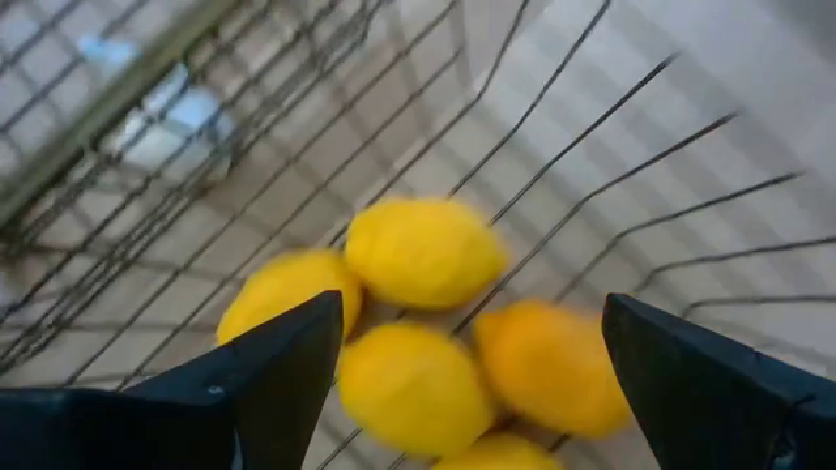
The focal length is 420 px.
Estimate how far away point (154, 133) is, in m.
0.212
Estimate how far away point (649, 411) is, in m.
0.083
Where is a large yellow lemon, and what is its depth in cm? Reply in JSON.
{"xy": [546, 364], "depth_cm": 16.9}
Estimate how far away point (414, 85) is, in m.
0.222
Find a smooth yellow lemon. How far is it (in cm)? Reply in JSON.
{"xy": [500, 451], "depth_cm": 18.1}
